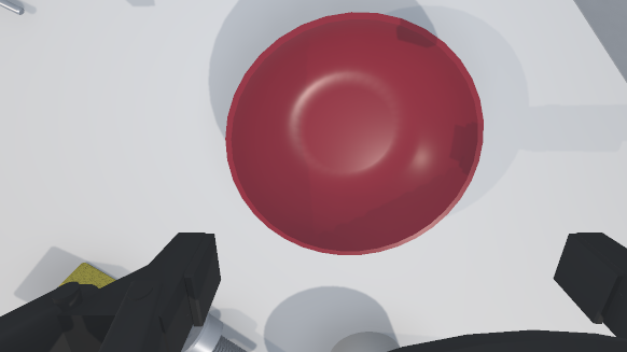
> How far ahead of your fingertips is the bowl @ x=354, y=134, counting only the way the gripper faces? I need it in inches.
4.4 in forward.
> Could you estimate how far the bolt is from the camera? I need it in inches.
I'd say 9.1 in.
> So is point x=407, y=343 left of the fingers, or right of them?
Right, judging by the image.
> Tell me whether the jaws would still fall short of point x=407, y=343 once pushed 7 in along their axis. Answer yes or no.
no
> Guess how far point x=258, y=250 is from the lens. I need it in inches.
8.9 in or so.
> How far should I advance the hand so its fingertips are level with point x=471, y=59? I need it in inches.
That'd be 4.7 in.
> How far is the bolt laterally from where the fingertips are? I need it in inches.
Approximately 3.9 in left.
